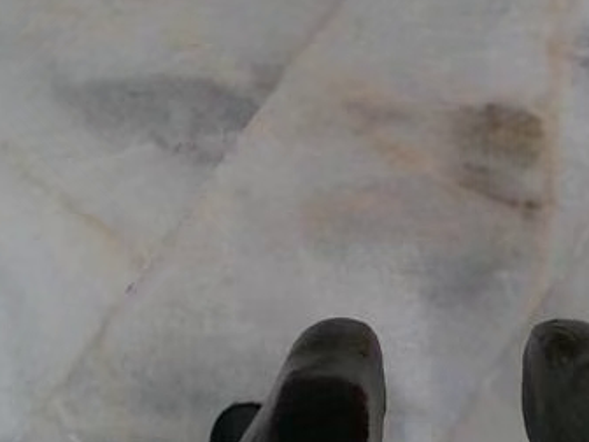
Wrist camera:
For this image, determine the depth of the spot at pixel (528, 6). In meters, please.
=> 0.704 m
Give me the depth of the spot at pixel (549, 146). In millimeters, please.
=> 673 mm
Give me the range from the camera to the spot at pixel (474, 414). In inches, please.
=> 24.8 in
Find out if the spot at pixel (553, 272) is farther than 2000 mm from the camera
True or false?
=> false
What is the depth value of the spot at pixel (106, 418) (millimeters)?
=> 662 mm
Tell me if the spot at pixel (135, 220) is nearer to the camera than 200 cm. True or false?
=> true
